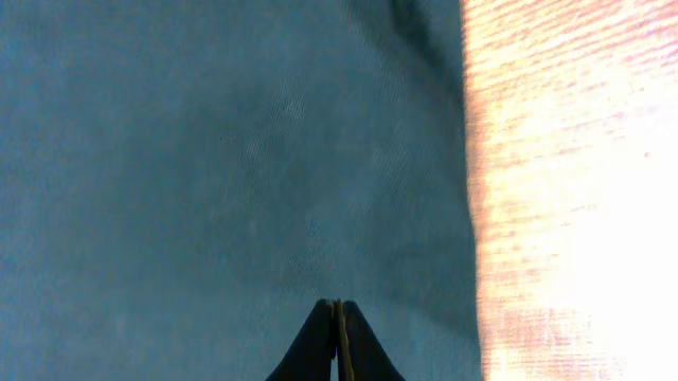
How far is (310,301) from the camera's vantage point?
0.429ft

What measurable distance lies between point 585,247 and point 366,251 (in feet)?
0.216

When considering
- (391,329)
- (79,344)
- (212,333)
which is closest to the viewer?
(391,329)

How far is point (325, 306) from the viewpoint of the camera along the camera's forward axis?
85 mm

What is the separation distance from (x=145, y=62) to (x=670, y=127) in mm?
171

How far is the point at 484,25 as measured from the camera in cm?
9.6

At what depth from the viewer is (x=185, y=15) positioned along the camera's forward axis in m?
0.124

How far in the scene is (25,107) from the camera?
156 millimetres

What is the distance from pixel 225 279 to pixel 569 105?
13.4cm

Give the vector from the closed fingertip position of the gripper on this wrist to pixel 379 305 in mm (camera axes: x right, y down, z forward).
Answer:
(16, 7, 28)

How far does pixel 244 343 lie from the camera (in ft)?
0.474

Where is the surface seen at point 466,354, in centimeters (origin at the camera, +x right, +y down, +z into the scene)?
(4.5, 5.6, 11.6)

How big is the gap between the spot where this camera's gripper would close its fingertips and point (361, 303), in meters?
0.032

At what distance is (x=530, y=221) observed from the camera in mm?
102

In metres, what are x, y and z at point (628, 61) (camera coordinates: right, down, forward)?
(0.076, -0.033, 0.088)

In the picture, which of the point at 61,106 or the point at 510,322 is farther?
the point at 61,106

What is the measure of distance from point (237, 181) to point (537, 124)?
4.01 inches

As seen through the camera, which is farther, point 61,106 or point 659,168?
point 61,106

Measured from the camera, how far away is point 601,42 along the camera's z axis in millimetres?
89

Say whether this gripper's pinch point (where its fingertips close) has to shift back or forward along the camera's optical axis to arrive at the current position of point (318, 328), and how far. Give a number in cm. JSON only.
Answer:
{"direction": "back", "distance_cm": 2.2}

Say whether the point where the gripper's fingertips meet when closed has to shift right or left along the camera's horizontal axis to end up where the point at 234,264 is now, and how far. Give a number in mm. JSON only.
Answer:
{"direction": "left", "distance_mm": 41}

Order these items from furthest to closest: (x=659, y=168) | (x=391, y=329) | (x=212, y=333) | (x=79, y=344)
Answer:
(x=79, y=344) → (x=212, y=333) → (x=391, y=329) → (x=659, y=168)

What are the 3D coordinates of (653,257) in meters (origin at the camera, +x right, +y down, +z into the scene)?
(0.089, 0.019, 0.095)

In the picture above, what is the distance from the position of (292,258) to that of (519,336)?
8.1 centimetres

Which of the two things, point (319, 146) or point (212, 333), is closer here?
point (319, 146)

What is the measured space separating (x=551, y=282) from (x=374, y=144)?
6.9 centimetres

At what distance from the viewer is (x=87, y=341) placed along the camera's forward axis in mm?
175
